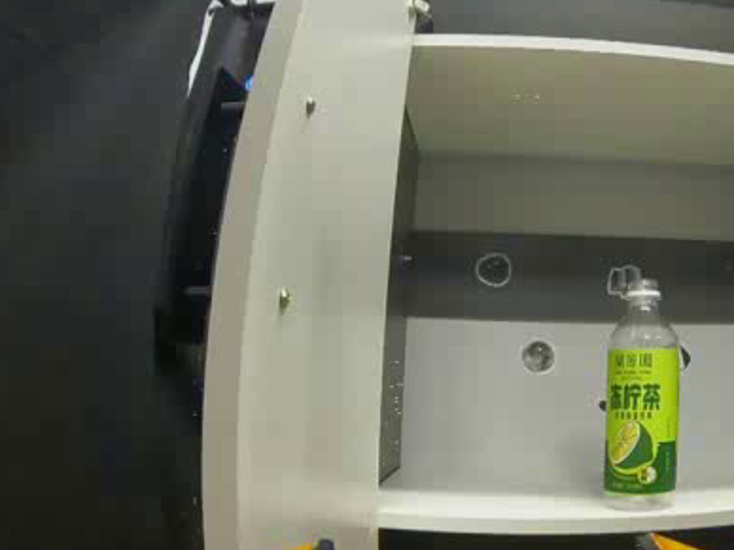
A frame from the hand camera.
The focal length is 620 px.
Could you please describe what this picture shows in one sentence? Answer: A clear bottle with a green and yellow label stands on the lower shelf of an open white cabinet, with a dark area to the left.
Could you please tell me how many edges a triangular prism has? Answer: Nine edges
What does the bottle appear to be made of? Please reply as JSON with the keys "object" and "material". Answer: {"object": "bottle", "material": "clear plastic"}
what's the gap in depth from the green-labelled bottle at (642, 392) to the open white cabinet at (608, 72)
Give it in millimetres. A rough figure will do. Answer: 83 mm
